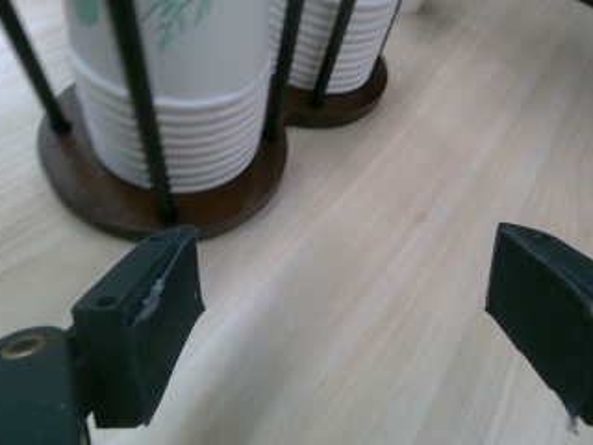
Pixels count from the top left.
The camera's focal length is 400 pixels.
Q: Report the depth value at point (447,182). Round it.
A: 22 cm.
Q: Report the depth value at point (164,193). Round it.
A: 15 cm.
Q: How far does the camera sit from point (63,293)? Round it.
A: 15 cm.
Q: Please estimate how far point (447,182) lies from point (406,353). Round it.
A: 10 cm.
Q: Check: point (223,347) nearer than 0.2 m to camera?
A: Yes.
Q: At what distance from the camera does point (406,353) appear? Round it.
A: 16 cm.
